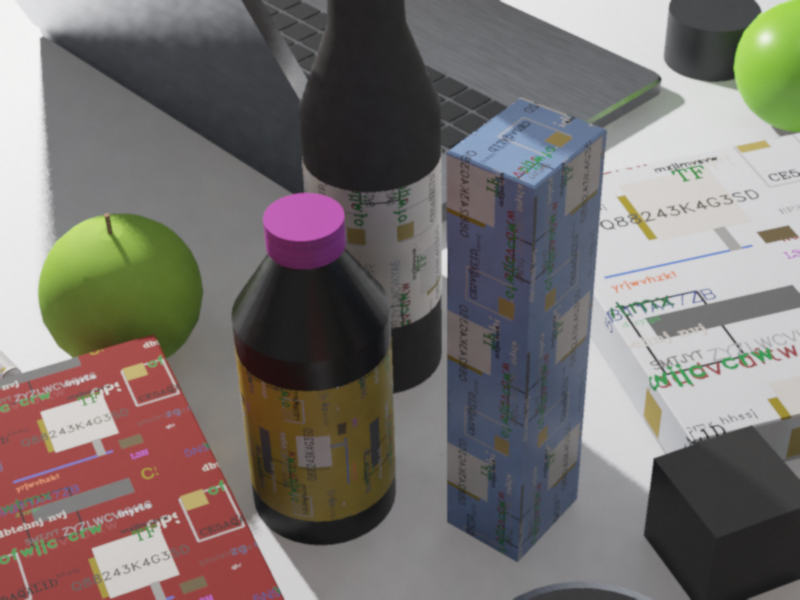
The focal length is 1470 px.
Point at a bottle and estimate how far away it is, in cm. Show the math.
Pixel: (315, 379)
Endpoints: (238, 373), (391, 365)
Size in pixels = √((391 − 238)² + (373 − 365)²) = 153 px
Actual size ≈ 6.0 cm
Depth = focal length × actual size / size in pixels = 1470 × 6.0 / 153 = 57.6 cm
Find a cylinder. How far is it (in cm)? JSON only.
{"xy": [706, 36], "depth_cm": 87.2}
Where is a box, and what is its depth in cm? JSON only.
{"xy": [519, 320], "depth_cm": 52.2}
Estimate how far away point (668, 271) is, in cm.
70.2
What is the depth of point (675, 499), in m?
0.574
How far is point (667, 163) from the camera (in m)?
0.773
